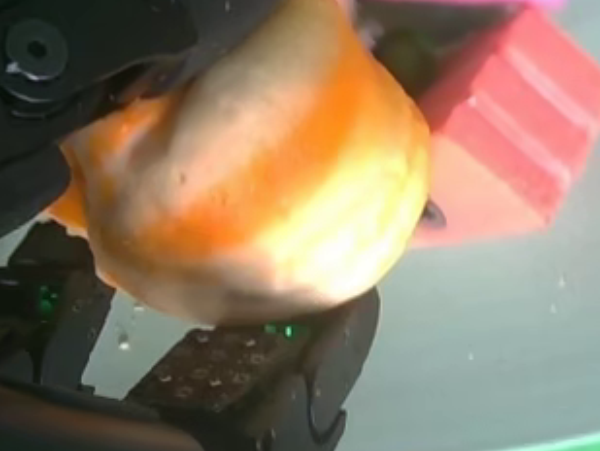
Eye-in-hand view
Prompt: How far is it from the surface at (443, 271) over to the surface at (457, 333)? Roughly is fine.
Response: 2 centimeters

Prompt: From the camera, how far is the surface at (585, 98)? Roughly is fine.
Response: 17 centimeters

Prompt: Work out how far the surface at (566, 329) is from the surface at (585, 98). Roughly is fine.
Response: 6 centimeters

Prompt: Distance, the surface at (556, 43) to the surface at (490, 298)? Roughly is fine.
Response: 8 centimeters

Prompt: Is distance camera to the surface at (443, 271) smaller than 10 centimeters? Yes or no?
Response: no

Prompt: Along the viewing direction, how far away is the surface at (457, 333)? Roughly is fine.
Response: 22 centimeters

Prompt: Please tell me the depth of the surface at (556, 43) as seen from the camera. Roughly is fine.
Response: 16 centimeters

